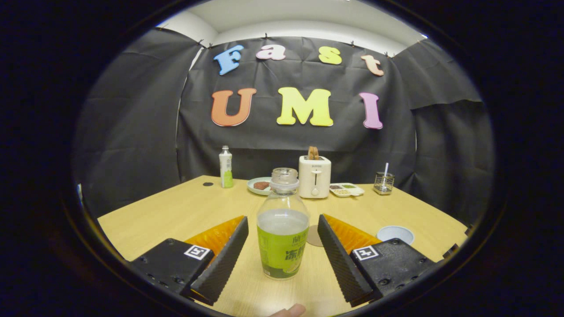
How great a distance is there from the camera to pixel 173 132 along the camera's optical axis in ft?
2.614

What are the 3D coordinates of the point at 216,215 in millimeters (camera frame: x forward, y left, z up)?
(351, 192, -188)

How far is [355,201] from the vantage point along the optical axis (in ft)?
1.631

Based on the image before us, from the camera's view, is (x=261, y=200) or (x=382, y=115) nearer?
(x=261, y=200)

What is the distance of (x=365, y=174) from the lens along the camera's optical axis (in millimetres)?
817

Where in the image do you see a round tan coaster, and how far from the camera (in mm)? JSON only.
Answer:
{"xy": [313, 236], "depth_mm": 277}

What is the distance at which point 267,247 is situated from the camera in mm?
127

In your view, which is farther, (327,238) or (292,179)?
(292,179)

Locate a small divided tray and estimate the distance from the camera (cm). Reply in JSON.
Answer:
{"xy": [347, 189], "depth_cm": 59.9}

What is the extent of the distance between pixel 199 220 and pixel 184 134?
82.4 cm

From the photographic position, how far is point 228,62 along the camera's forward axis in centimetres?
82.1

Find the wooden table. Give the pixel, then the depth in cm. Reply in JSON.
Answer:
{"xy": [176, 211], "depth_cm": 30.9}

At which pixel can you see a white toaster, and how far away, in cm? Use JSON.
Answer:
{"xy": [314, 176], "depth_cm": 51.7}

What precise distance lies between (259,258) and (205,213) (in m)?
0.244

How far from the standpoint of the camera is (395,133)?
2.540 ft

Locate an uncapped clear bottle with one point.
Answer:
[282, 229]

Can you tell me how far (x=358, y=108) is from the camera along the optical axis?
31.21 inches

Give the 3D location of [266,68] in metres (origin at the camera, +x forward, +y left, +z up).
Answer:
(0.832, 0.122, 0.759)

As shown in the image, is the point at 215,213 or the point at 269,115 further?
the point at 269,115

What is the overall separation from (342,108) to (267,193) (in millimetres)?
743

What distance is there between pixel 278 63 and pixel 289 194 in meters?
1.089

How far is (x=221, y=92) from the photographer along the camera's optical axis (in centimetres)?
85.3

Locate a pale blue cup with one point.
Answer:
[395, 234]
